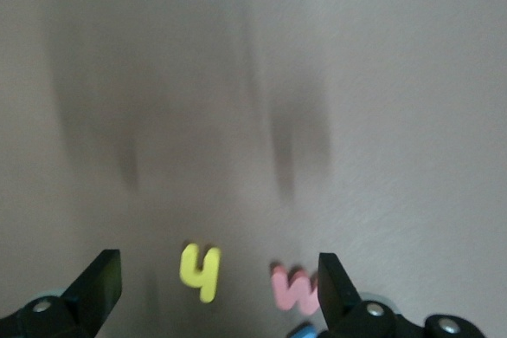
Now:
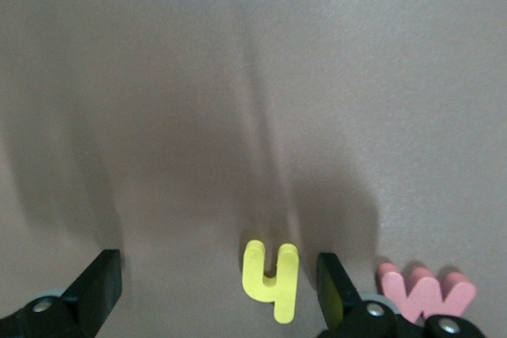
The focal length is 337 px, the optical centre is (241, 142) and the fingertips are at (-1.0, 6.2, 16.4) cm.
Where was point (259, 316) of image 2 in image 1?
[189, 297]
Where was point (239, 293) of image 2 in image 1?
[176, 280]
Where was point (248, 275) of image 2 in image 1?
[184, 268]
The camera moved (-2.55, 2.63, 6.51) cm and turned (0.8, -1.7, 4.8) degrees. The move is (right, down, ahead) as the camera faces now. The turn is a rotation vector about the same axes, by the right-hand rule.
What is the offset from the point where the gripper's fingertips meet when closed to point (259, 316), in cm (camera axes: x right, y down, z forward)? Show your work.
Match in image 1: (189, 297)
Lens distortion: small
Without the rotation = (189, 297) rotated by (-0.8, 1.7, -4.8) degrees = (212, 306)
Parallax in x = 212 − 259 = -47 px
Pixels from centre = 212 − 241 = -29 px
Depth = (focal length × move right − pixels from centre × move ahead) / parallax = (337 × (-2.55) − (-29) × 6.51) / (-47) = (-859.35 − (-188.79)) / (-47) = -670.56 / (-47) = 14.3 cm
Right of the camera = (x − centre x) × depth / focal length = (259 − 241) × 14.3 / 337 = 0.8 cm
Down from the camera = (y − centre y) × depth / focal length = (316 − 142) × 14.3 / 337 = 7.4 cm
From the fingertips = (right, down, depth) − fingertips = (0.8, 7.4, 14.3) − (-1.0, 6.2, 16.4) = (1.8, 1.2, -2.1) cm
Between the fingers? maybe
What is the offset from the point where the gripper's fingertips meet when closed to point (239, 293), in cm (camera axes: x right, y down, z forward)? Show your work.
Match in image 1: (176, 280)
Lens distortion: small
Without the rotation = (176, 280) rotated by (-0.8, 1.7, -4.8) degrees = (198, 289)
Parallax in x = 198 − 239 = -41 px
Pixels from centre = 198 − 241 = -43 px
Depth = (focal length × move right − pixels from centre × move ahead) / parallax = (337 × (-2.55) − (-43) × 6.51) / (-41) = (-859.35 − (-279.93)) / (-41) = -579.42 / (-41) = 14.1 cm
Right of the camera = (x − centre x) × depth / focal length = (239 − 241) × 14.1 / 337 = -0.1 cm
Down from the camera = (y − centre y) × depth / focal length = (293 − 142) × 14.1 / 337 = 6.3 cm
From the fingertips = (right, down, depth) − fingertips = (-0.1, 6.3, 14.1) − (-1.0, 6.2, 16.4) = (0.9, 0.1, -2.3) cm
Between the fingers? yes
